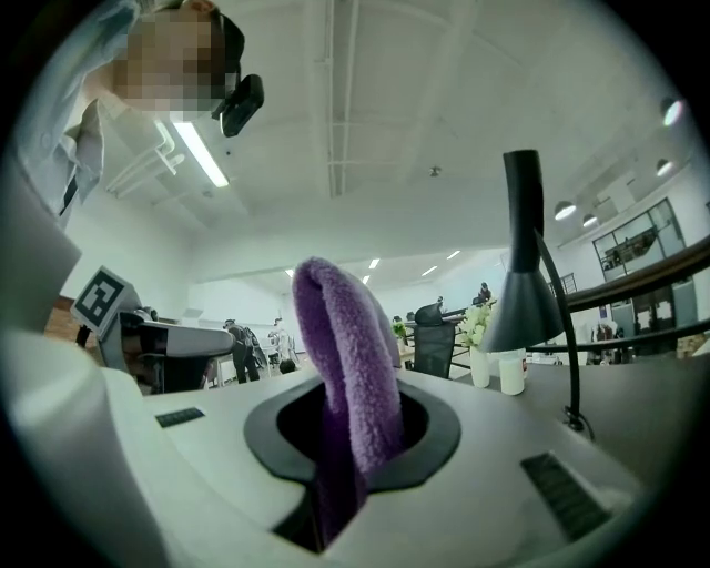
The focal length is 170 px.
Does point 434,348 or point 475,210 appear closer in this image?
point 434,348

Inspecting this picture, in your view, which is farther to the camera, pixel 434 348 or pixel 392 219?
pixel 392 219

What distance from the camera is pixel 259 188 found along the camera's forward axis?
2.40 m

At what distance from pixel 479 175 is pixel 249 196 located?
4.49 metres

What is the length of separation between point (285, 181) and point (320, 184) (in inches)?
22.94

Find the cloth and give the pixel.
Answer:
(346, 365)

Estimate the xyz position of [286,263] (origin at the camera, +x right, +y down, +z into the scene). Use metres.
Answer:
(-1.146, -0.274, 2.664)

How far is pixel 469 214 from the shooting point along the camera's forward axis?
2968 mm

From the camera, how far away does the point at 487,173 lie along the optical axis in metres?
2.51

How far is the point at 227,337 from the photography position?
15.9 centimetres

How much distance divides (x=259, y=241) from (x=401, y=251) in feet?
8.29

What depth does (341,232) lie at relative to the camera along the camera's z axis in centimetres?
280.1

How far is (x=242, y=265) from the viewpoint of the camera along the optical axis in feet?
8.48

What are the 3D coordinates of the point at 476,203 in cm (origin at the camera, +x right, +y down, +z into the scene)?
(262.8, -165.9, 297.3)

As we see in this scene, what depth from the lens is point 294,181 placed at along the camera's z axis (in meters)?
2.46

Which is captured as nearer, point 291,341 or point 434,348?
point 434,348

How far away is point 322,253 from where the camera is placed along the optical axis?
273.5cm

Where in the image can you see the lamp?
(524, 277)

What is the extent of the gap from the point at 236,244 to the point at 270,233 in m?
0.68
